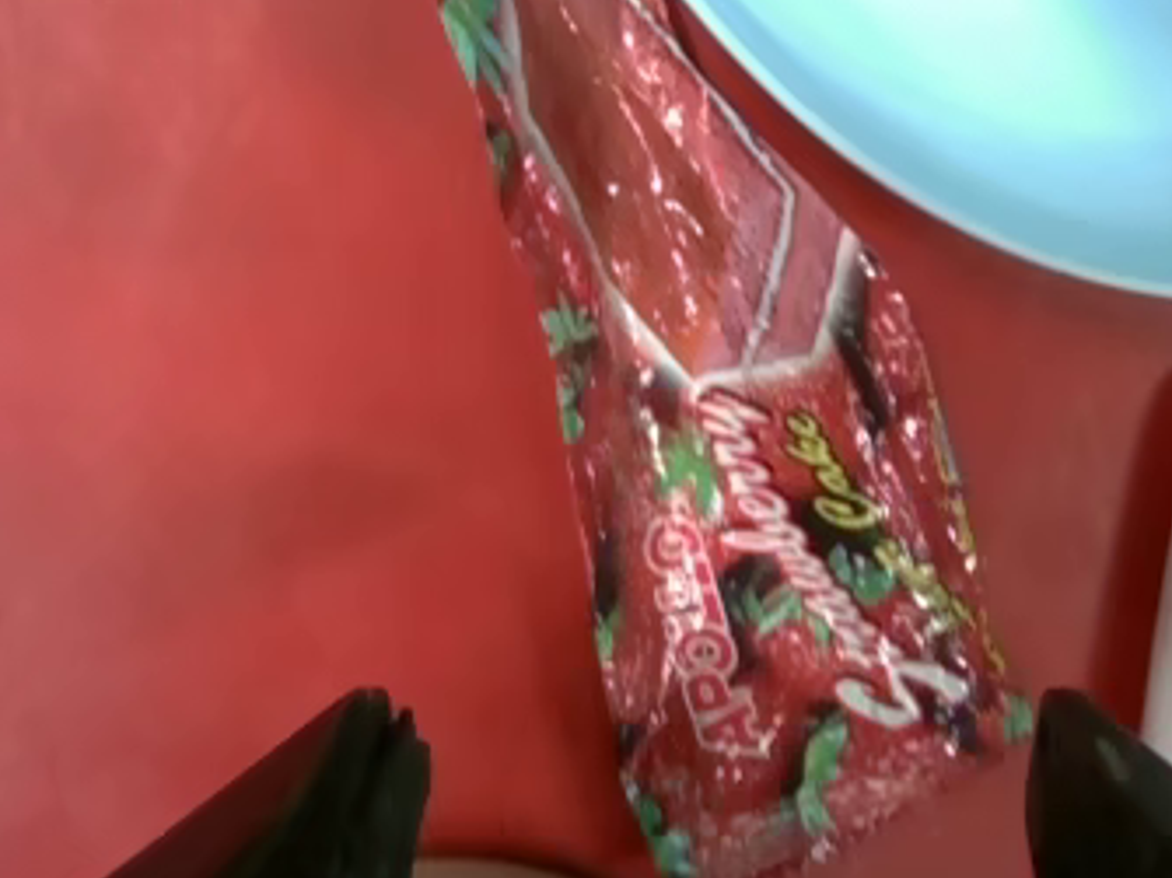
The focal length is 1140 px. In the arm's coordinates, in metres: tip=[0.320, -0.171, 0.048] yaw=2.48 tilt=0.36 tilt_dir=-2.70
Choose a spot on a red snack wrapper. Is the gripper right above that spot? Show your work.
Red snack wrapper: pixel (725, 470)
Spot straight below the gripper: (649, 564)
Offset right in the image ~ 0.009 m
Offset up in the image ~ 0.012 m
Image right, in the arm's axes = (cos(yaw), sin(yaw)) = (cos(2.48), sin(2.48)) = (-0.789, 0.614)
Image up, in the arm's axes = (-sin(yaw), cos(yaw)) = (-0.614, -0.789)
Move = offset right * image right + offset up * image up = 0.009 * (-0.789, 0.614) + 0.012 * (-0.614, -0.789) = (-0.014, -0.004) m
Target = tip + move = (0.320, -0.171) + (-0.014, -0.004) = (0.306, -0.175) m
Distance to move = sqrt((-0.014)**2 + (-0.004)**2) = 0.015 m
Lined up (within 0.02 m)? 0.015 < 0.02, so yes
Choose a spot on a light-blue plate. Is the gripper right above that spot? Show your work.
Light-blue plate: pixel (1075, 50)
Spot straight below the gripper: (649, 564)
Offset right in the image ~ 0.054 m
Offset up in the image ~ 0.065 m
Image right, in the arm's axes = (cos(yaw), sin(yaw)) = (cos(2.48), sin(2.48)) = (-0.789, 0.614)
Image up, in the arm's axes = (-sin(yaw), cos(yaw)) = (-0.614, -0.789)
Move = offset right * image right + offset up * image up = 0.054 * (-0.789, 0.614) + 0.065 * (-0.614, -0.789) = (-0.083, -0.018) m
Target = tip + move = (0.320, -0.171) + (-0.083, -0.018) = (0.237, -0.189) m
Distance to move = sqrt((-0.083)**2 + (-0.018)**2) = 0.085 m
Lined up (within 0.02 m)? 0.085 >= 0.02, so no
